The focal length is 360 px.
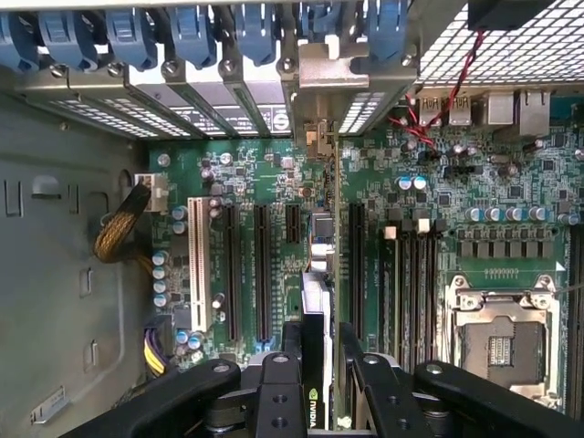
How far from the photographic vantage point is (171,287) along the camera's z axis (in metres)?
0.238

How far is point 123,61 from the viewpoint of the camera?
4.59 inches

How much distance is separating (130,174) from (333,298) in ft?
0.496

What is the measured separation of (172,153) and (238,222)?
62mm

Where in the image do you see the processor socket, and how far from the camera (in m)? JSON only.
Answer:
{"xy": [497, 342], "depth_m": 0.235}

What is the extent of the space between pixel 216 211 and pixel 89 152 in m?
0.078

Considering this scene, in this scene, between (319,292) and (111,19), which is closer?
(111,19)

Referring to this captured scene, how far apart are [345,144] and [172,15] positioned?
137 mm

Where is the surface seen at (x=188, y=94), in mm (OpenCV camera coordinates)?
(-41, -50, 141)

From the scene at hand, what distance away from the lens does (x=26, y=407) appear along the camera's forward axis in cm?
14.3

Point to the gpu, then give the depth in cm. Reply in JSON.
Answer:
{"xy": [318, 301], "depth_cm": 15.2}

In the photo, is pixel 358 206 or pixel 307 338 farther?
pixel 358 206

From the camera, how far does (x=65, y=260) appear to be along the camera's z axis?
166 mm

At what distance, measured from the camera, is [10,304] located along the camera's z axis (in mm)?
135

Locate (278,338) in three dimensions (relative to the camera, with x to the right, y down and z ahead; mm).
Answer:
(-9, 76, 239)

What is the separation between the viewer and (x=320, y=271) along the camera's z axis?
0.164 meters

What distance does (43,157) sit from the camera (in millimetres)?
151

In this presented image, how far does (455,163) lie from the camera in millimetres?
229

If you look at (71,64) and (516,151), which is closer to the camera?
(71,64)
